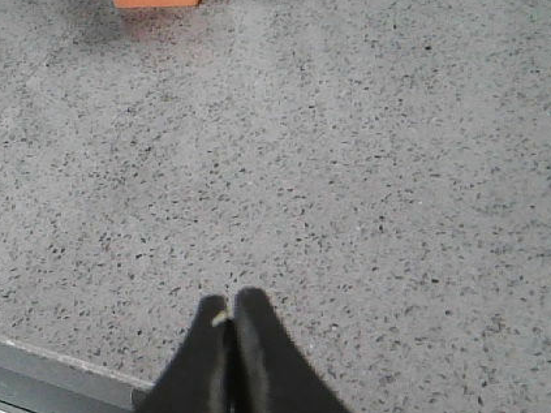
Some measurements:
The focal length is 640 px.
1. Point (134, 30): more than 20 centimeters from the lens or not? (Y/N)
Y
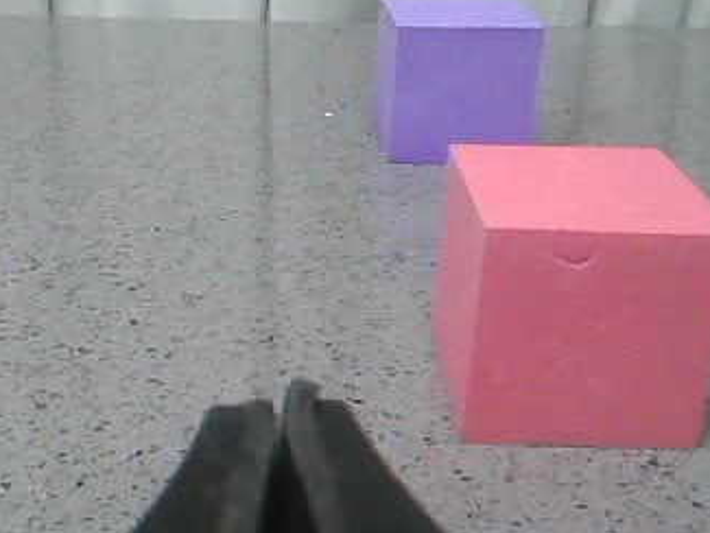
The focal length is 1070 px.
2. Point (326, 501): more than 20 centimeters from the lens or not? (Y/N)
N
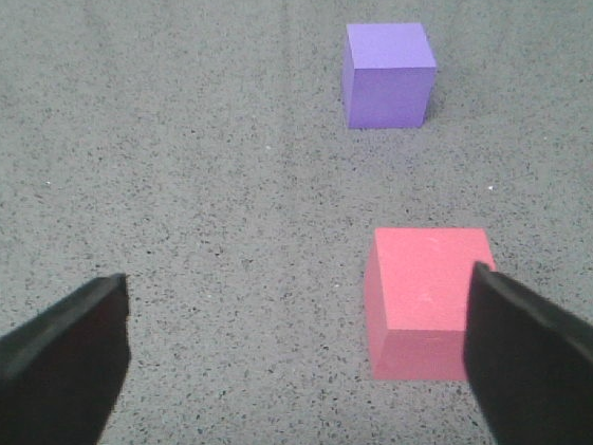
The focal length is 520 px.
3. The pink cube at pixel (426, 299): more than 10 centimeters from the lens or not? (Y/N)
Y
